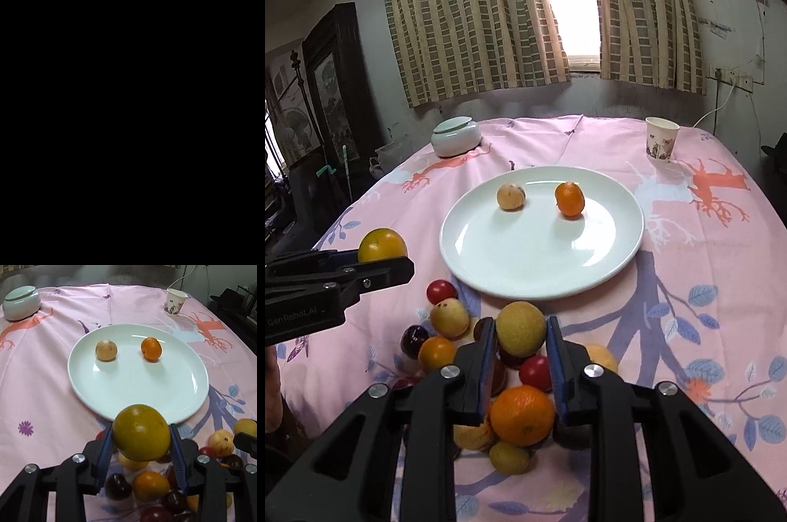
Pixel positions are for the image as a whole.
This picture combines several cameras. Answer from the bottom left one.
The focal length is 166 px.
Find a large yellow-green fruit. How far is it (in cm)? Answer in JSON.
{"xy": [141, 432], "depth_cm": 9.5}
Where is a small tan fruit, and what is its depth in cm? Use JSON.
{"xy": [106, 350], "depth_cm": 29.3}
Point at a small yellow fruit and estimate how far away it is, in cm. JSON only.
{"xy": [245, 428], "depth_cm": 13.5}
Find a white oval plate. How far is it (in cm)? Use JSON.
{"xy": [138, 386], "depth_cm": 28.6}
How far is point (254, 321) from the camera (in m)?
0.967
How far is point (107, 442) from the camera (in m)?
0.095
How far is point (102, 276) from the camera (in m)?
0.956
